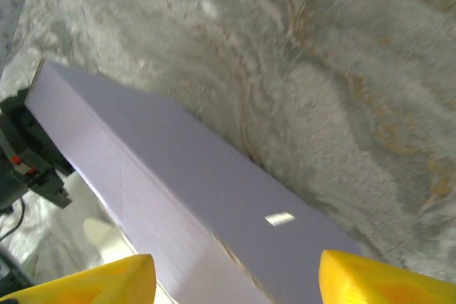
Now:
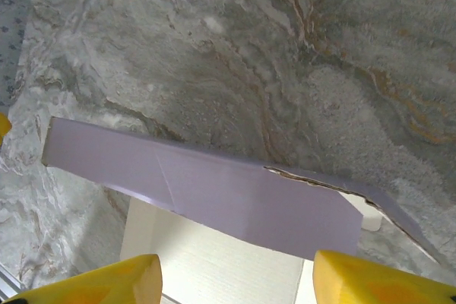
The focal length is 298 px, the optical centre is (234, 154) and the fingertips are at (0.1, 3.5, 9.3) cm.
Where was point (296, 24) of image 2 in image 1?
[286, 20]
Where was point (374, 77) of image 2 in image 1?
[351, 82]
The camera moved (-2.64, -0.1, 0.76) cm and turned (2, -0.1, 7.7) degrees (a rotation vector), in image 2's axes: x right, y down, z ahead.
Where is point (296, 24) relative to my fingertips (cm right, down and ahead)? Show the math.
Match in image 1: (286, 20)
Lens distortion: small
Corrected for the turn = (286, 20) rotated by (-2, 0.1, -7.7) degrees = (268, 27)
Shift in x = 268 - 296 = -28 px
Pixels from centre = 268 - 234 = 34 px
Depth = (focal length × move right - pixels from centre × move ahead) / shift = (298 × (-2.64) - 34 × 0.76) / (-28) = (-786.72 - 25.84) / (-28) = -812.56 / (-28) = 29.0 cm
Right of the camera ≈ 6.1 cm
Down from the camera ≈ -12.8 cm
Offset = (right, down, depth) - fingertips = (6.1, -12.8, 29.0) - (0.1, 3.5, 9.3) = (6.0, -16.3, 19.7) cm
Between the fingers? no
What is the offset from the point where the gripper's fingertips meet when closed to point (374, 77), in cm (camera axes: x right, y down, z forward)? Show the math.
Match in image 1: (351, 82)
Lens distortion: small
Corrected for the turn = (351, 82) rotated by (-2, 0.1, -7.7) degrees = (341, 78)
Shift in x = 341 - 374 = -33 px
Pixels from centre = 341 - 234 = 107 px
Depth = (focal length × move right - pixels from centre × move ahead) / shift = (298 × (-2.64) - 107 × 0.76) / (-33) = (-786.72 - 81.32) / (-33) = -868.04 / (-33) = 26.3 cm
Right of the camera ≈ 12.5 cm
Down from the camera ≈ -6.9 cm
Offset = (right, down, depth) - fingertips = (12.5, -6.9, 26.3) - (0.1, 3.5, 9.3) = (12.4, -10.4, 17.0) cm
Between the fingers? no
